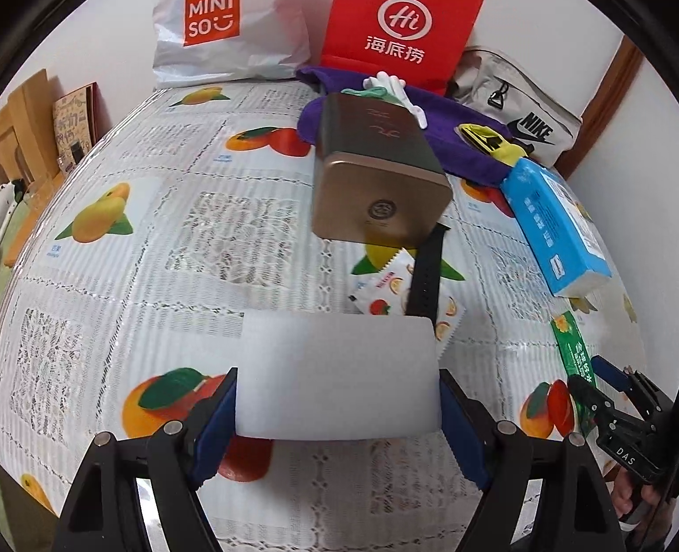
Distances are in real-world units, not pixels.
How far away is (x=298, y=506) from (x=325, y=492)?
0.049ft

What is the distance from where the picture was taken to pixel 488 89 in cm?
37.1

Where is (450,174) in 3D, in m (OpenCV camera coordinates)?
(0.124, -0.117, 0.274)

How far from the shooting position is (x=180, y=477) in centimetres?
4.5

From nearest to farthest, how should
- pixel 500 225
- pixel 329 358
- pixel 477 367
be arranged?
pixel 329 358, pixel 477 367, pixel 500 225

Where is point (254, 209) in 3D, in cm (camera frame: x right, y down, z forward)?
(-6.0, -4.8, 18.4)

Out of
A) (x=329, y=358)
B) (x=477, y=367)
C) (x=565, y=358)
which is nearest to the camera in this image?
(x=329, y=358)

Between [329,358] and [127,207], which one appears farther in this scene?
[127,207]

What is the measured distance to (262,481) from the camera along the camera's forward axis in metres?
0.096

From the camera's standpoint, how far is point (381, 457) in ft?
0.367

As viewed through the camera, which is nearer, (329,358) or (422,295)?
(329,358)

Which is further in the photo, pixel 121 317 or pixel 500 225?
pixel 500 225

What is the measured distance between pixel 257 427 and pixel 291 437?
0.013 meters

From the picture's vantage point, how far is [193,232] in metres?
0.161

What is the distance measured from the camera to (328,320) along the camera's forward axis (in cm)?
10.5

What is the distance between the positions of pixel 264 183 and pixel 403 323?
156mm

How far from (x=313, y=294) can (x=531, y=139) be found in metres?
0.570

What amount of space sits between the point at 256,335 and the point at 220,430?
38 millimetres

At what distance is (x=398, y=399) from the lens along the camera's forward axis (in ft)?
0.305

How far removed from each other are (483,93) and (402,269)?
0.462m

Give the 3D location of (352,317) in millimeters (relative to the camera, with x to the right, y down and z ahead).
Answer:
(5, 16, 107)

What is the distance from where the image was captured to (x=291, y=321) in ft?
0.339

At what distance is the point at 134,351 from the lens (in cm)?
11.3
